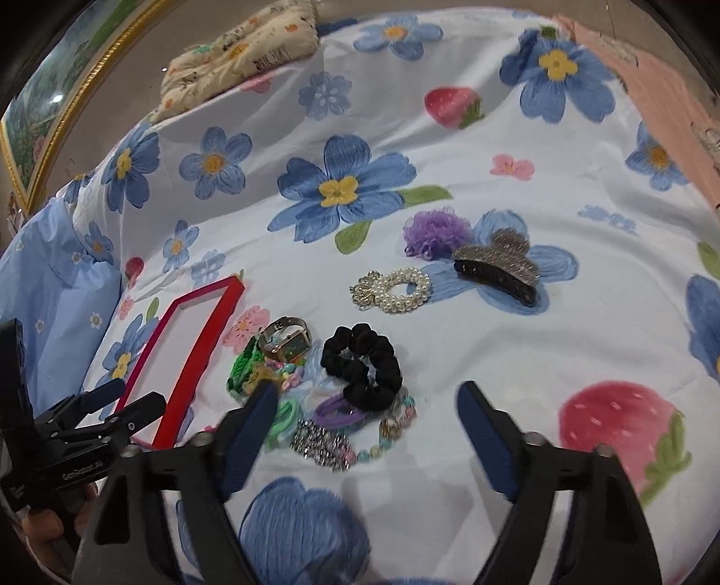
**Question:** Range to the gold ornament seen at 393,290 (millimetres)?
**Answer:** 283

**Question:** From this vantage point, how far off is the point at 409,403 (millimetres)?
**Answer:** 195

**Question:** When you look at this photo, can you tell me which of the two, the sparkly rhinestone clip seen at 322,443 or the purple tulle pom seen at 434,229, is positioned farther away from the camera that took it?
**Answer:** purple tulle pom

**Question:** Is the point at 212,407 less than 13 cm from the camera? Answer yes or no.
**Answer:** no

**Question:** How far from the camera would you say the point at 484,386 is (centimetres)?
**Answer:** 18.3

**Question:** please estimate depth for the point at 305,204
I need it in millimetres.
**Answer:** 491

